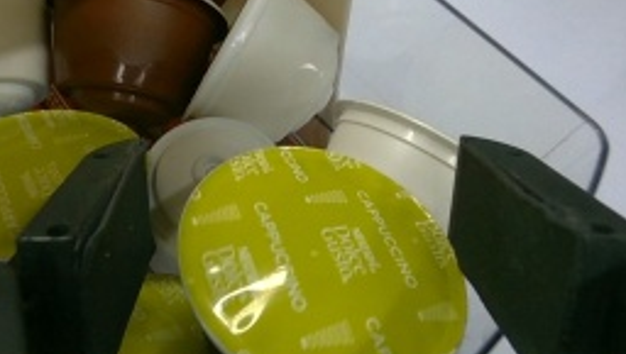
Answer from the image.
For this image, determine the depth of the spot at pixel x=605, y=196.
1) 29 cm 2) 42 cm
1
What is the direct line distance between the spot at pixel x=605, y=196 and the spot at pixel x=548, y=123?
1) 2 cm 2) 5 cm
2
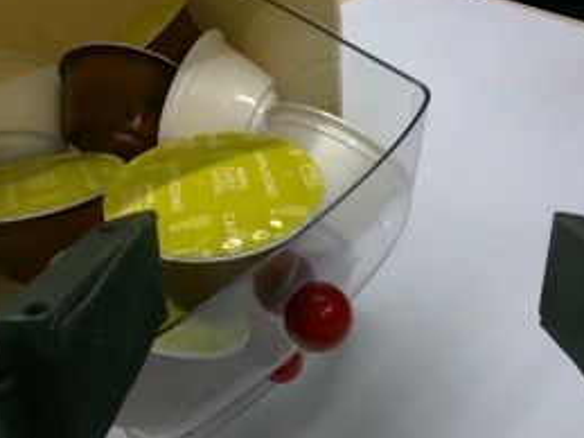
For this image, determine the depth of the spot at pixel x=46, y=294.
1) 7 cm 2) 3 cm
1
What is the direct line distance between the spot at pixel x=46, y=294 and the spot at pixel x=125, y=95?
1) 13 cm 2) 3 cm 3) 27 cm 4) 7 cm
1
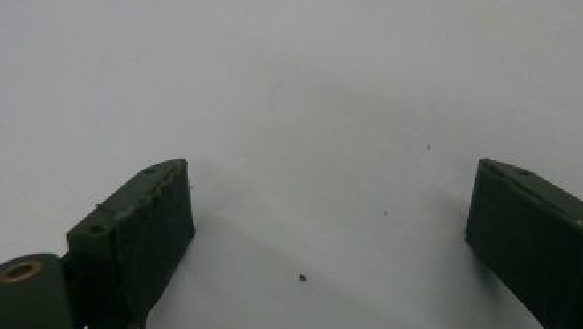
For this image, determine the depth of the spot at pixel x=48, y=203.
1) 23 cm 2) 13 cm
2
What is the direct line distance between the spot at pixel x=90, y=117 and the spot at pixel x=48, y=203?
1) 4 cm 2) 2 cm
1
